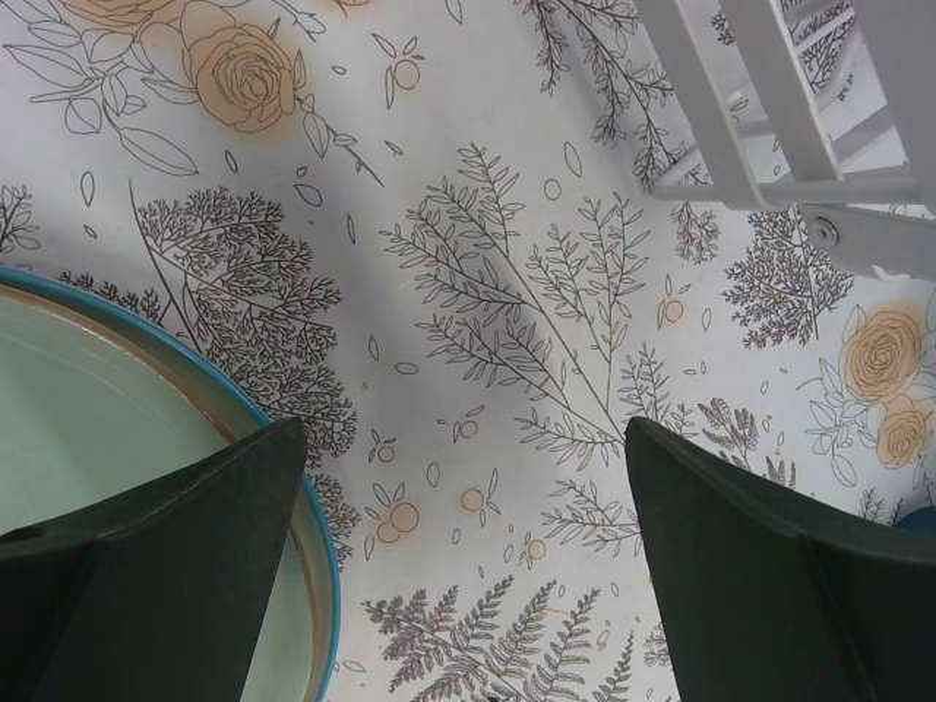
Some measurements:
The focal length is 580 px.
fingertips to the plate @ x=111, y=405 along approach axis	5 mm
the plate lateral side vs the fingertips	left
